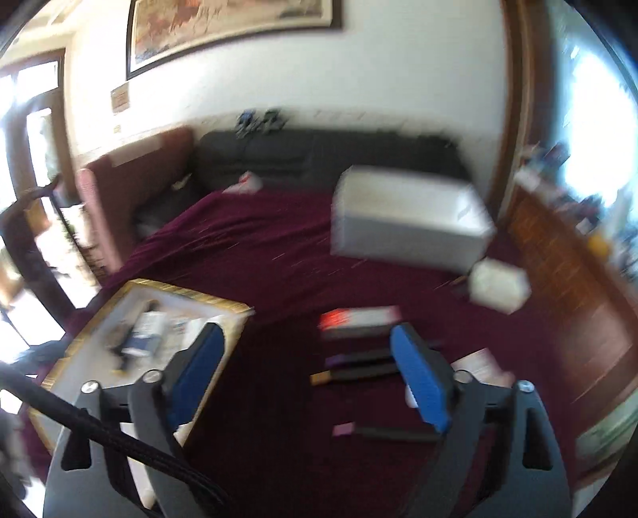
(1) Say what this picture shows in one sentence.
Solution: It shows a gripper's view of a cloth-covered surface with boxes, marker-like sticks and a tray on it, in a room with a sofa.
(2) What is the Euclidean distance between point x=474, y=183 and the markers near x=359, y=375?
Solution: Straight line: 185.3 centimetres.
(3) In this picture, how far from the camera is the markers near x=359, y=375?
Solution: It's roughly 26.1 centimetres from the lens.
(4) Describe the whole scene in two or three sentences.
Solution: A gripper with blue-padded fingers reaches over a surface covered in dark maroon cloth, where a white box, several marker-like sticks and a gold-edged tray holding some items are laid out. Behind it are a dark sofa with a reddish-brown side and a white wall with a framed picture. Bright light comes in from both sides of the room.
(5) Find the depth of the tray near x=191, y=297.
Solution: 33.3 centimetres, roughly.
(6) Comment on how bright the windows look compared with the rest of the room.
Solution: The windows are glaringly bright and washed out, while much of the room is darker.
